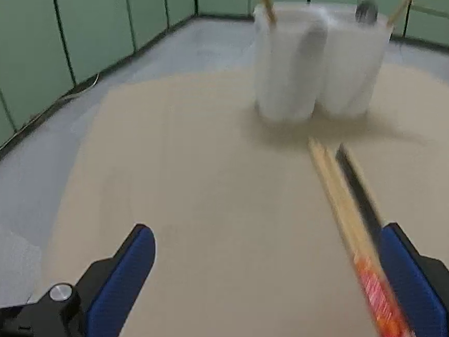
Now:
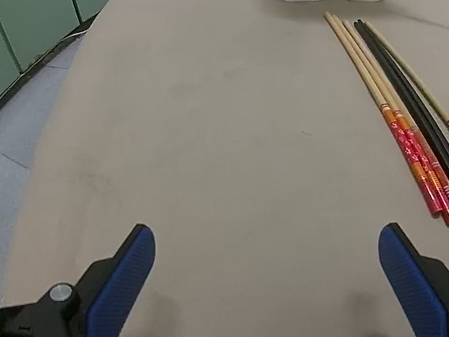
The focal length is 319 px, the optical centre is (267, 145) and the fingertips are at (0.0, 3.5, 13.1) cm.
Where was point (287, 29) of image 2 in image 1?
[269, 162]
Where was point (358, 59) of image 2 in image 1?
[335, 201]
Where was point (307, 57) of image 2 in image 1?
[287, 200]
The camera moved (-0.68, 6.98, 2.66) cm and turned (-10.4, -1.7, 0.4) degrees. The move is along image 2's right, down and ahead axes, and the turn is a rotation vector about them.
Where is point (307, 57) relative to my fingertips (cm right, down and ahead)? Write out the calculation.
In image 1: (287, 200)
Lens distortion: small
With the camera's turn undone = (287, 200) rotated by (10.4, 1.7, -0.4) degrees = (296, 141)
Parallax in y = 141 - 57 = 84 px
Pixels from centre = 141 - 145 = -4 px
Depth = (focal length * move down - pixels from centre * move ahead) / parallax = (319 * 6.98 - (-4) * 2.66) / 84 = (2226.62 - (-10.64)) / 84 = 2237.26 / 84 = 26.6 cm
Right of the camera ~ 3.5 cm
Down from the camera ~ -7.6 cm
Offset = (right, down, depth) - fingertips = (3.5, -7.6, 26.6) - (0.0, 3.5, 13.1) = (3.5, -11.1, 13.5) cm
Between the fingers? no
